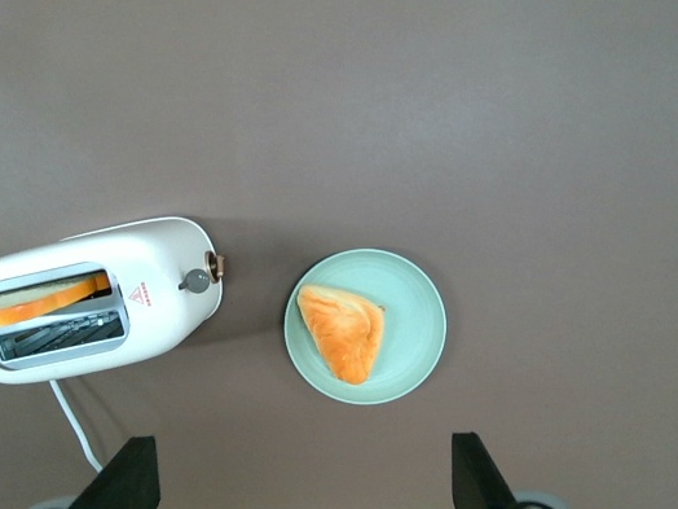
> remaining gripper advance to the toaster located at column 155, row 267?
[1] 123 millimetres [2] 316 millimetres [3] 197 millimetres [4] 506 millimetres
2
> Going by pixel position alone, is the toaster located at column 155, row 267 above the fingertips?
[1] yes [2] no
1
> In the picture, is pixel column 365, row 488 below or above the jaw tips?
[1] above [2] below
2
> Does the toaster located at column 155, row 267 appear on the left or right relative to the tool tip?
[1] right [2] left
2
